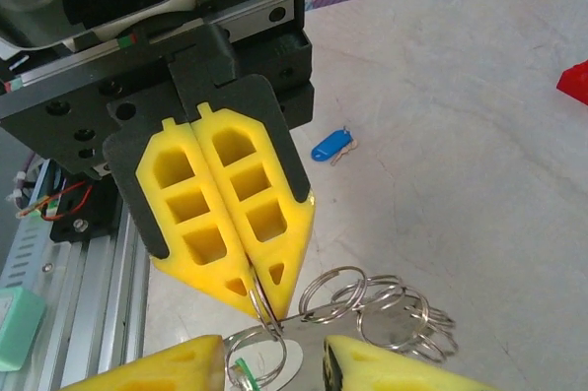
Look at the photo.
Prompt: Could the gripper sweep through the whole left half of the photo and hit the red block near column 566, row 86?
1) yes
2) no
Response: 2

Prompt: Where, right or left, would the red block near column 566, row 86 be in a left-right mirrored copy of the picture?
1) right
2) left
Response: 2

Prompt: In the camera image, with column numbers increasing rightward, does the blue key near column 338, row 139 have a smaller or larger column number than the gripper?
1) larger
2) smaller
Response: 1

